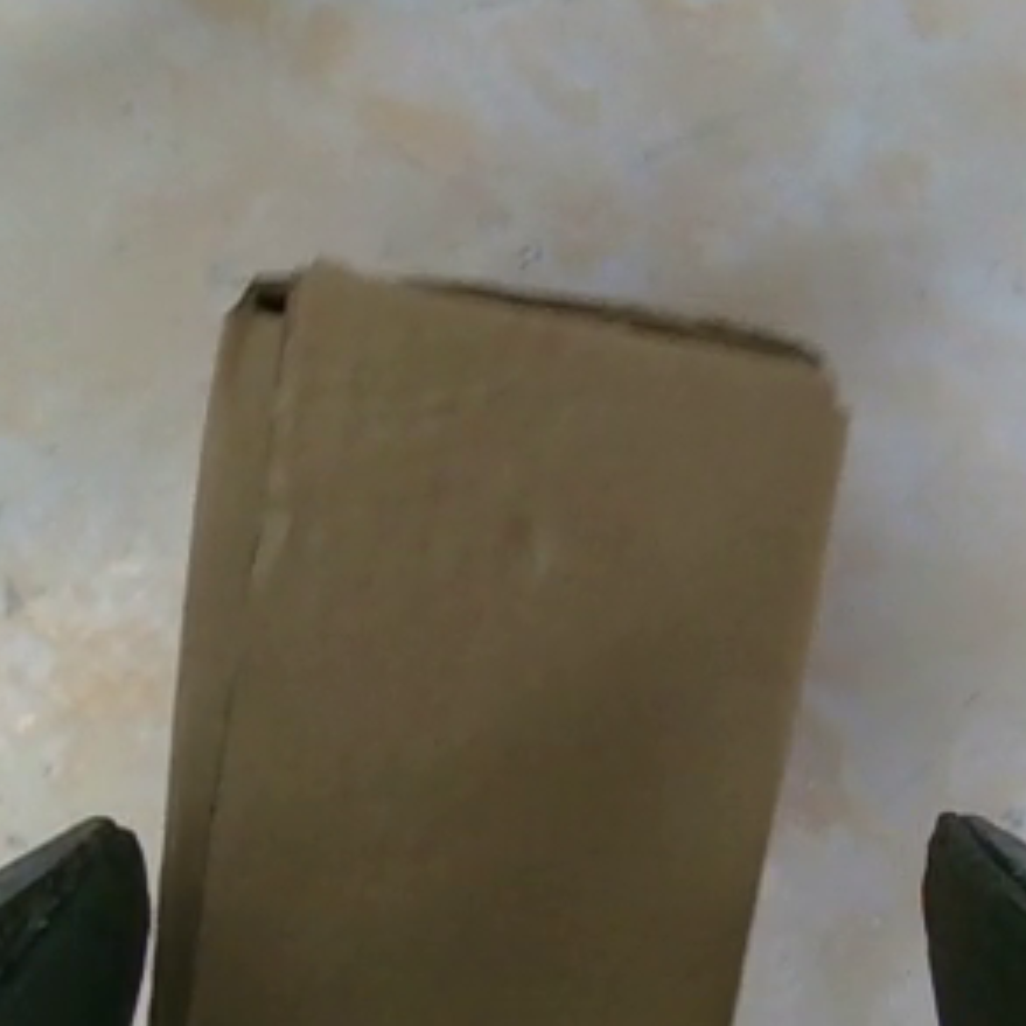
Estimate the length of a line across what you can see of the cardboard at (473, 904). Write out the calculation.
Actual span ≈ 5.1 cm
Edge pixels: (166, 863), (742, 940)
Span in the image = √((742 - 166)² + (940 - 863)²) = 581 px
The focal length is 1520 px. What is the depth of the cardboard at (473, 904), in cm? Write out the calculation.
Depth = focal length · actual span / span in the image = 1520 · 5.1 / 581 = 13.3 cm
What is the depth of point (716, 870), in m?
0.14
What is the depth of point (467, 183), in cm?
22.1
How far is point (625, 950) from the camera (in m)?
0.13
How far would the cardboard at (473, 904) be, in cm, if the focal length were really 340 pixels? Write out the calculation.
Depth = focal length · actual span / span in the image = 340 · 5.1 / 581 = 3.0 cm
